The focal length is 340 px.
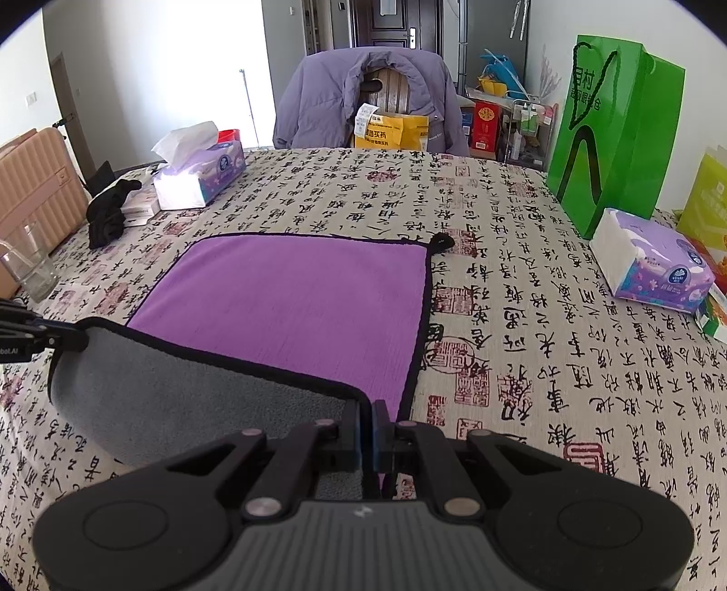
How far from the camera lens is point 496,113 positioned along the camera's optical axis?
1.443 meters

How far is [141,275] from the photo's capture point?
13.80 inches

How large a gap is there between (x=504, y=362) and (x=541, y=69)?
237.5 cm

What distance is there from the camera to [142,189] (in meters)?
0.494

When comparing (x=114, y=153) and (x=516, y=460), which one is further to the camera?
(x=114, y=153)

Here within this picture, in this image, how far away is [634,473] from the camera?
17.1 cm

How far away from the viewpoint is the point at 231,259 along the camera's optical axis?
343 millimetres

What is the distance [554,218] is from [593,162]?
9.9 centimetres

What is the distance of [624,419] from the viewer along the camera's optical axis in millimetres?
201

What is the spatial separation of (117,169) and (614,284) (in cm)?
454.7

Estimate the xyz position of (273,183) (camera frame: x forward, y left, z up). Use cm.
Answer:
(48.1, 14.2, 22.4)

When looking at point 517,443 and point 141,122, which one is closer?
point 517,443

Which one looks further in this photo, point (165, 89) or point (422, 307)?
point (165, 89)

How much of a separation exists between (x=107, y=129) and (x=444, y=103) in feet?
12.892

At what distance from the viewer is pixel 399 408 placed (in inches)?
8.76

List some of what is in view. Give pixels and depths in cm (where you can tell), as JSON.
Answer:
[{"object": "purple jacket", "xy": [322, 98], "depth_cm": 81.7}, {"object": "glass", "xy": [27, 268]}]

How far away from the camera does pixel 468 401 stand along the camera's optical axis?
0.746 ft

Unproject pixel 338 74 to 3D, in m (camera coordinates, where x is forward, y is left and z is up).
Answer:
(0.770, 0.074, 0.726)
